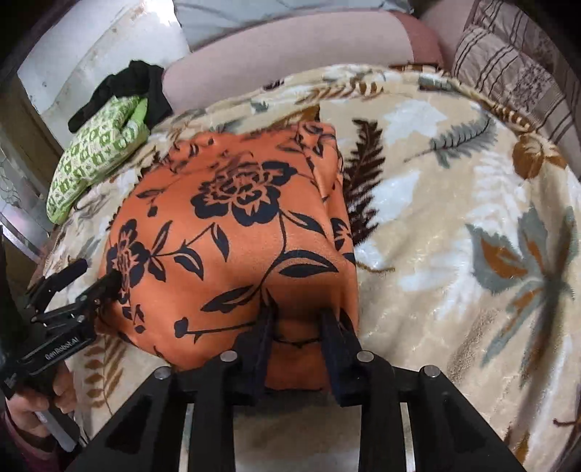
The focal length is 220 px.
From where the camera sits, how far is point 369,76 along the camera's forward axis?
325 millimetres

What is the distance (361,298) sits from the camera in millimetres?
136

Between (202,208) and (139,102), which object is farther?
(139,102)

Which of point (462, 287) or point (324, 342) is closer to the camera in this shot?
point (324, 342)

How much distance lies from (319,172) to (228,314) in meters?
0.117

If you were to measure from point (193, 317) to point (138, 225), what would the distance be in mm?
91

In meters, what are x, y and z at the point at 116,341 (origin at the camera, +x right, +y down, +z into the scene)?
(-0.190, 0.091, 0.170)

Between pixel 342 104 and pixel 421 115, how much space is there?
11.8cm

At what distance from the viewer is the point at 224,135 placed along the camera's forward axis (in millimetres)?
238

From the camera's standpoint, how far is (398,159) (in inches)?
7.70

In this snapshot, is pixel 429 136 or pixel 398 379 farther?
pixel 429 136

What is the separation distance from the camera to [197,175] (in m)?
0.172

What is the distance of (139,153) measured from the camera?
1.462 ft

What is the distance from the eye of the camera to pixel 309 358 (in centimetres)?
10.9

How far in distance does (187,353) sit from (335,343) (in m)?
0.085

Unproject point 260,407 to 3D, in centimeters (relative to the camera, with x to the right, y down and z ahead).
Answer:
(-2.1, 9.3, 11.3)

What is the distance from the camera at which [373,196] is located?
178mm

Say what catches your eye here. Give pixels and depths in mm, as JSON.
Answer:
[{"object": "orange floral garment", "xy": [233, 233], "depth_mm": 124}, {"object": "blanket", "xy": [454, 202], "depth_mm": 151}]
